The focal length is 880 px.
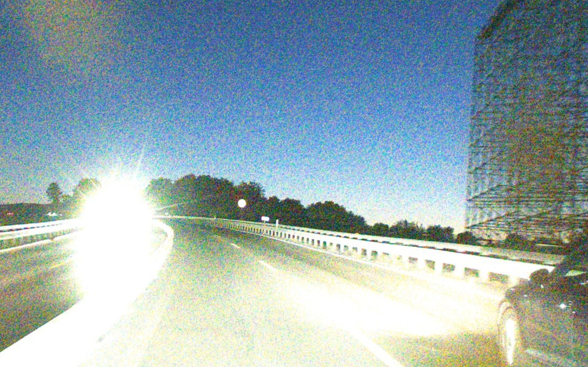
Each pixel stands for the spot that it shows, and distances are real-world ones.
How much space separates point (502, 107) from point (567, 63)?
507 inches

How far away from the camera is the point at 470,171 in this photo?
67436mm

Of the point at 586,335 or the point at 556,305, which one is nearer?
the point at 586,335

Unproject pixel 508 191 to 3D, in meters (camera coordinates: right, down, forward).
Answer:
(13.17, 0.47, 54.46)

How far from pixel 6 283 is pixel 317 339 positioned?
10.5 metres

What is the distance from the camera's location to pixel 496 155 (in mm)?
57640

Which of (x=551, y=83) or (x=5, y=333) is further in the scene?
(x=551, y=83)

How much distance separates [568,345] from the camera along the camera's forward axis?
7393mm

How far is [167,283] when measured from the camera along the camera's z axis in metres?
19.8

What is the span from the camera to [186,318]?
511 inches

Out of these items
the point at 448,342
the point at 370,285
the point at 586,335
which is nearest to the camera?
the point at 586,335

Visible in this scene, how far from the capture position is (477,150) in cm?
6522

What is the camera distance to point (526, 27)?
55357 millimetres

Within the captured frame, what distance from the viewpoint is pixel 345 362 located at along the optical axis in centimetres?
929

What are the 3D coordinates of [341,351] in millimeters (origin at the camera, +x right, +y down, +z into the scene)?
(544, 1849, 10083)

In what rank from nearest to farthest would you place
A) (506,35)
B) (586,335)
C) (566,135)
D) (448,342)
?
1. (586,335)
2. (448,342)
3. (566,135)
4. (506,35)

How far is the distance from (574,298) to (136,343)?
519 cm

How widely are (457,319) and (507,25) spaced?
47525 mm

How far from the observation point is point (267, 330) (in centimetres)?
1170

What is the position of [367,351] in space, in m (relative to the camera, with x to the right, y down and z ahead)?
(0.84, 1.84, 10.04)

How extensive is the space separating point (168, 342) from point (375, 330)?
3029 millimetres

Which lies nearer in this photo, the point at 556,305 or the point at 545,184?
the point at 556,305

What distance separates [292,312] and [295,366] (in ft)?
16.5
